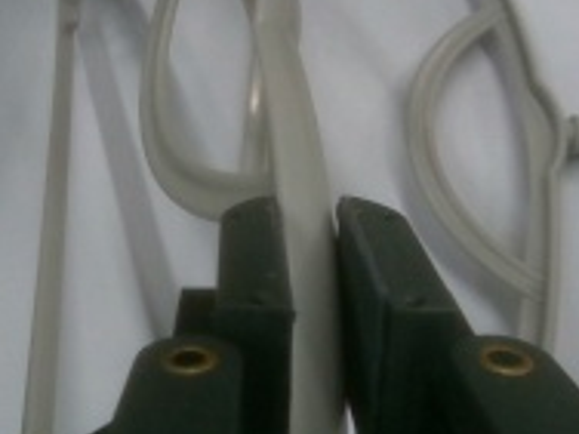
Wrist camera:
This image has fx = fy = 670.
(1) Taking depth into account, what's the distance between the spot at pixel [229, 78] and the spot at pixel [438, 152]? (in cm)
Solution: 8.8
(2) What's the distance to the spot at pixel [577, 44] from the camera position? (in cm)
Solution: 26.1
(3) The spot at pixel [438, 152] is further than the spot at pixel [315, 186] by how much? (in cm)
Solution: 14.6
